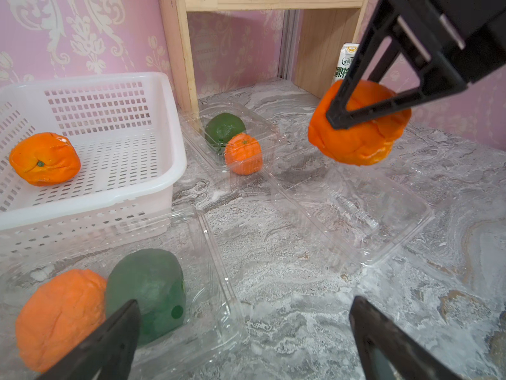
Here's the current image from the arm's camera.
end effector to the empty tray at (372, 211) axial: 7.8 in
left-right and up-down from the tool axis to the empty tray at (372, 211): 7.2 in right; 3.2 in down
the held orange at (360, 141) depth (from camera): 6.7 in
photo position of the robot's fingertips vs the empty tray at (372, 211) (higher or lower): lower
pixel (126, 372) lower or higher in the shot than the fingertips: lower
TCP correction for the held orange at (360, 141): 3.6 in right; 1.6 in up
